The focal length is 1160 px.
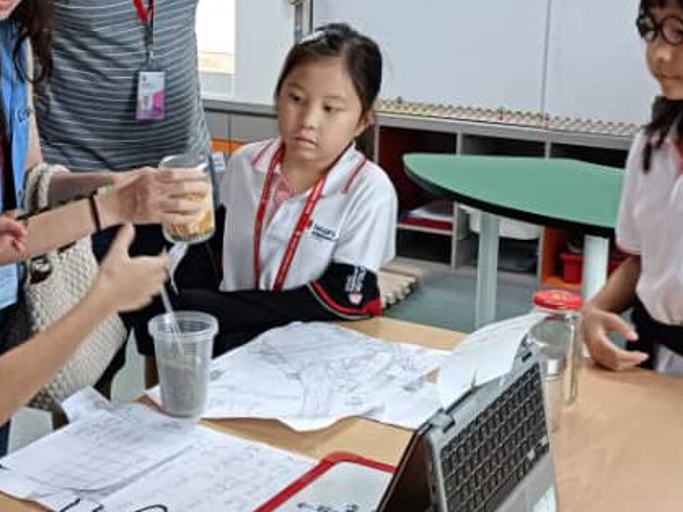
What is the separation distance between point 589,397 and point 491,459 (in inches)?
21.7

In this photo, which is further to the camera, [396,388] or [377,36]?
[377,36]

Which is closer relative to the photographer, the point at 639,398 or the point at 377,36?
the point at 639,398

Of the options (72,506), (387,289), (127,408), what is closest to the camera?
(72,506)

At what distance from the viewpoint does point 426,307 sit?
4.19 metres

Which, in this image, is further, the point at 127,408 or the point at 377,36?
the point at 377,36

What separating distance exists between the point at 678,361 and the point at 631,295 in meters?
0.12

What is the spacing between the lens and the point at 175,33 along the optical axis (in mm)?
2261

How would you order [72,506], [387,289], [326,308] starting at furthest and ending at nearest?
[387,289]
[326,308]
[72,506]

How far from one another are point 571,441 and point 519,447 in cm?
33

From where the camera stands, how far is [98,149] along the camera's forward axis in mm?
2198

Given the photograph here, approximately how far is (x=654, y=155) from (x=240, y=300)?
70 cm

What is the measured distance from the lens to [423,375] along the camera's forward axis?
1.74 metres

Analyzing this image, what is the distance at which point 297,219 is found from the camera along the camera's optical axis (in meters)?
2.01

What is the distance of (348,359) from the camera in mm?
1774

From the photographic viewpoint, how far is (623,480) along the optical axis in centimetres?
145

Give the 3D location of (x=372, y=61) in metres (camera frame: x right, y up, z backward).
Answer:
(0.06, 0.35, -2.07)

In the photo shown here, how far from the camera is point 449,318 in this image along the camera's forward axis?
13.4 feet

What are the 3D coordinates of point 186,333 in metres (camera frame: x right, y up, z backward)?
(-0.21, -0.10, -1.53)

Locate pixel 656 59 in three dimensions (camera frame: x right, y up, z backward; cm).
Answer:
(45, 28, -171)

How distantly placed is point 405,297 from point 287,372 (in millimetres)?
2587

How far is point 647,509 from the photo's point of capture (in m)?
1.38

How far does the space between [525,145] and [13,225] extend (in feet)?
10.6
